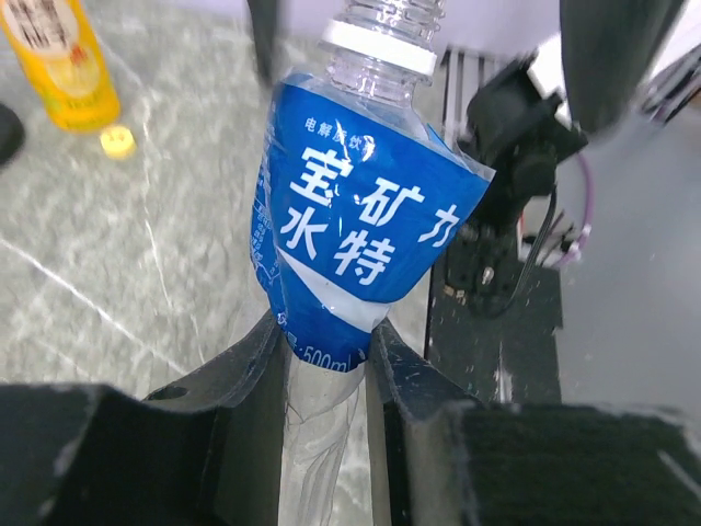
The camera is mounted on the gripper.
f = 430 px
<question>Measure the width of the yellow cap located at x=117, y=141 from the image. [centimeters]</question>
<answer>3.0 centimeters</answer>
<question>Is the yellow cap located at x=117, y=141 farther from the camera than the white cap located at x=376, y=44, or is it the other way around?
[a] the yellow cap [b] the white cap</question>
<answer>[a]</answer>
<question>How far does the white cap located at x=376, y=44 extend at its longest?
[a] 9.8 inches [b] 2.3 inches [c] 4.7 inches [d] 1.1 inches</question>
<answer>[d]</answer>
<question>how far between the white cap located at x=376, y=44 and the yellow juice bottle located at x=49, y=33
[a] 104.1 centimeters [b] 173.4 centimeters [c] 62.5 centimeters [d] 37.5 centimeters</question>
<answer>[d]</answer>
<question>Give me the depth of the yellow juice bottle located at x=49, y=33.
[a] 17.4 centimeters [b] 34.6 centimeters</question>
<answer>[b]</answer>
